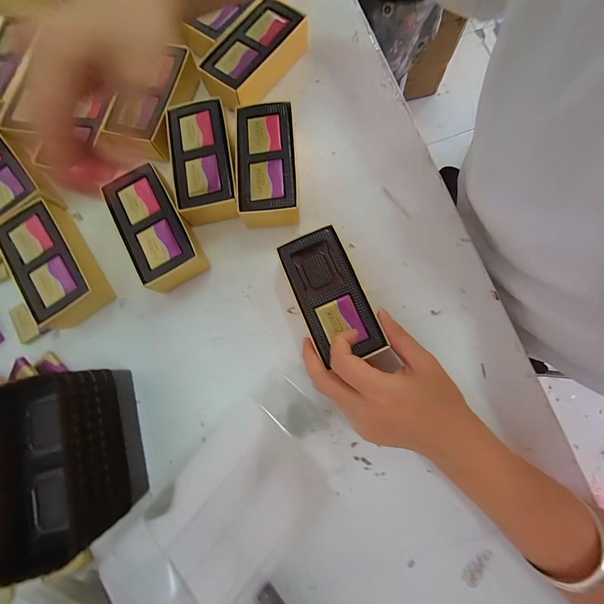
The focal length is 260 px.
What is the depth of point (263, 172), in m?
0.242
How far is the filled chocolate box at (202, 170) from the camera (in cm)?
26.2
